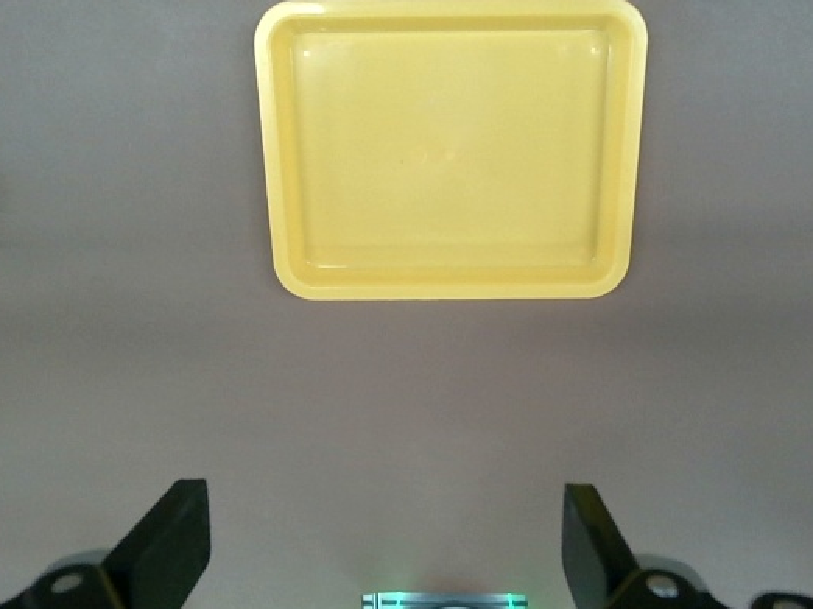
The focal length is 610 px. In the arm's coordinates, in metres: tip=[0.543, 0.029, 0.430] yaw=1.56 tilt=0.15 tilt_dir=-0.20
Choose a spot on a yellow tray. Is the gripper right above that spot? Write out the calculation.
Yellow tray: pixel (450, 140)
Spot straight below the gripper: (428, 219)
Offset right in the picture ≈ 0.021 m
Offset up in the picture ≈ 0.074 m
Picture right, in the arm's axes = (cos(yaw), sin(yaw)) = (cos(1.56), sin(1.56)) = (0.011, 1.000)
Picture up, in the arm's axes = (-sin(yaw), cos(yaw)) = (-1.000, 0.011)
Move = offset right * picture right + offset up * picture up = 0.021 * (0.011, 1.000) + 0.074 * (-1.000, 0.011) = (-0.074, 0.022) m
New position = tip + move = (0.543, 0.029) + (-0.074, 0.022) = (0.469, 0.051) m
Distance to move = sqrt((-0.074)^2 + 0.022^2) = 0.077 m
Lined up (within 0.02 m)? 0.077 >= 0.02, so no
